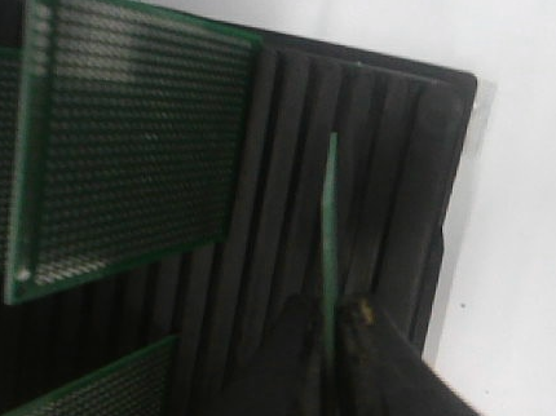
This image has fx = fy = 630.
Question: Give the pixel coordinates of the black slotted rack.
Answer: (411, 171)

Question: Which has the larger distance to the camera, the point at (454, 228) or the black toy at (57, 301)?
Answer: Not in frame.

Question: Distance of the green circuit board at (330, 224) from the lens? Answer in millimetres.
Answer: Approx. 144 millimetres.

